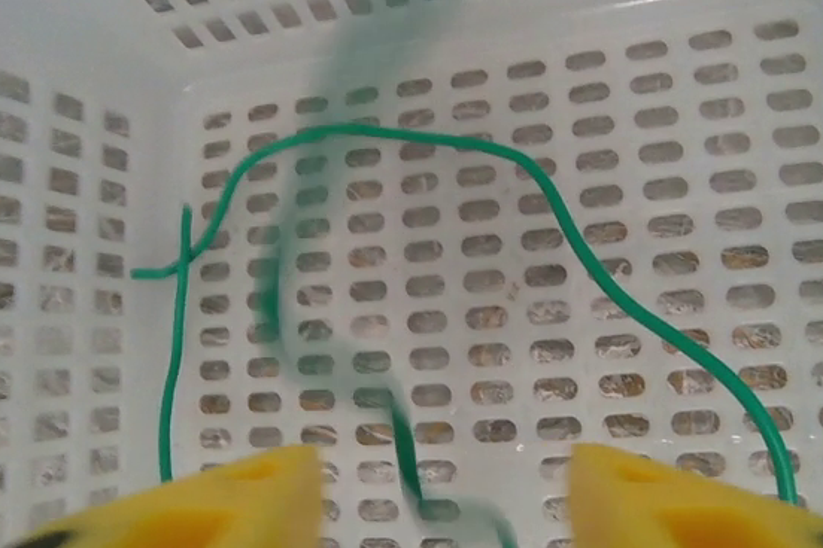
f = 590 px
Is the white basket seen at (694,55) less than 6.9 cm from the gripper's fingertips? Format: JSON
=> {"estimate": false}
